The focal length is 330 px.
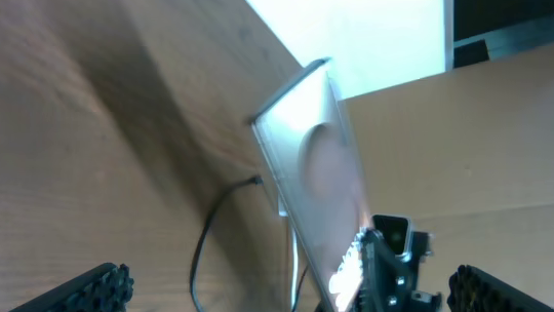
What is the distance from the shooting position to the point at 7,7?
0.274 m

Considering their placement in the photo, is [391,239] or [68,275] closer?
[68,275]

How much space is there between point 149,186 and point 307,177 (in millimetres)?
236

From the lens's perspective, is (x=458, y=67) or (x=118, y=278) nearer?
(x=118, y=278)

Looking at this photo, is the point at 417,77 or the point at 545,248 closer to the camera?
the point at 545,248

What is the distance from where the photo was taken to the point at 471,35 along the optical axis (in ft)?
3.024

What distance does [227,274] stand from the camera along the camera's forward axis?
45.8cm

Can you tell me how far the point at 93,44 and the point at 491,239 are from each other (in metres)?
0.904

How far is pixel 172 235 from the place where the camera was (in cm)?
38.3

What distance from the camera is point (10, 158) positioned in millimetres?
255

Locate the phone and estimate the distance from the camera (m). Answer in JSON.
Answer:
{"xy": [313, 176], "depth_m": 0.195}

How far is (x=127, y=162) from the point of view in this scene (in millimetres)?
347

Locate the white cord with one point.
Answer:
(293,287)

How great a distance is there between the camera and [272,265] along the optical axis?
57.2cm

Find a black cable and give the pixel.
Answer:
[195, 262]

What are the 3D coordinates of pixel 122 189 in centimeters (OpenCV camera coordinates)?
(-15.3, 3.3, 33.5)

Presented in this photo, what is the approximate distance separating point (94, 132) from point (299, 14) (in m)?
0.524

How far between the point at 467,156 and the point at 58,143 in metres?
0.894

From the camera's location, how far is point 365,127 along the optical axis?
1.024m

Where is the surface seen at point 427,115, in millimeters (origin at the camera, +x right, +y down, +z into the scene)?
(427, -115, 932)
